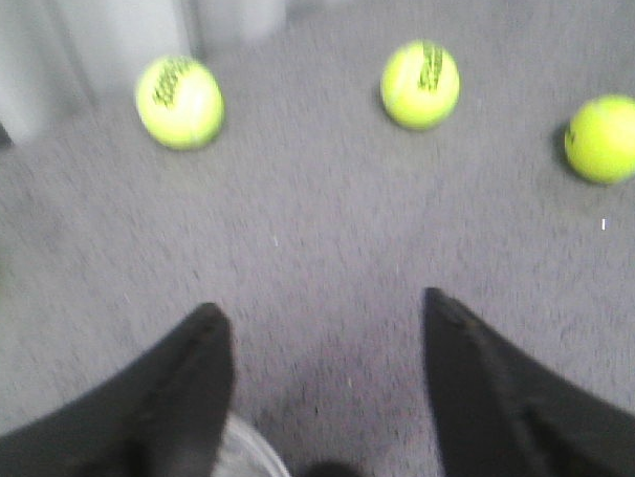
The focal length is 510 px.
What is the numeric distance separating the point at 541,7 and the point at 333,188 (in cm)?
35.7

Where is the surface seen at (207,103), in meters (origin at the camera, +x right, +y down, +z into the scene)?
(-0.087, -0.108, 0.407)

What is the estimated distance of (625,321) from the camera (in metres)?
0.383

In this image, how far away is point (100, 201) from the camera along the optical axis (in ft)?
1.355

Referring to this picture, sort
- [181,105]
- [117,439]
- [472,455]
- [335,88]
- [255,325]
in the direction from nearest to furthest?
[117,439], [472,455], [255,325], [181,105], [335,88]

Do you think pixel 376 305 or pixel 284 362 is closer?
pixel 284 362

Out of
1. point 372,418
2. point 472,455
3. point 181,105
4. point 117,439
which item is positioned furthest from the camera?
point 181,105

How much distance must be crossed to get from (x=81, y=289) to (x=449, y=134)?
333 millimetres

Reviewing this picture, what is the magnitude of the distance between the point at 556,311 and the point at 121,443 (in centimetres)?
37.6

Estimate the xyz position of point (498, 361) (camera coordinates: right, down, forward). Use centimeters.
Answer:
(3.1, 2.1, 8.9)

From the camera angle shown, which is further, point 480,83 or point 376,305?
point 480,83

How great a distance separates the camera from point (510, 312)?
1.254 ft

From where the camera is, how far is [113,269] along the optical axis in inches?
15.14

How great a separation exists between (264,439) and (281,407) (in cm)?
2.2

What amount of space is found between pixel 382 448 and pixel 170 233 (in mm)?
219

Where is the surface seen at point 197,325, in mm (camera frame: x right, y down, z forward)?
(-24, 17, 105)

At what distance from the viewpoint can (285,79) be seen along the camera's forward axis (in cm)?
49.4

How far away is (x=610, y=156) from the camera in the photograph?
1.348 ft

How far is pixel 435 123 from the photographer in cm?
45.9

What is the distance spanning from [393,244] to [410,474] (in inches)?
6.39

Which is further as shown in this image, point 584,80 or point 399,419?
point 584,80

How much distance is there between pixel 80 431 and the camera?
7.1 centimetres

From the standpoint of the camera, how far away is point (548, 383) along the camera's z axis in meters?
0.082
